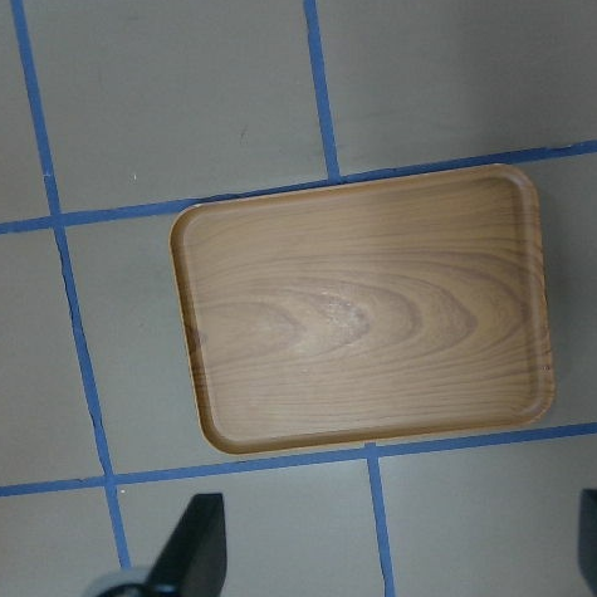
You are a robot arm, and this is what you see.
> Which horizontal and vertical shift centers the end effector on the tray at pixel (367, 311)?
Left: 0.0 centimeters and up: 1.0 centimeters
> Approach-axis distance from fingertips to the tray, please.
(a) 17.8 centimeters
(b) 34.1 centimeters
(b)
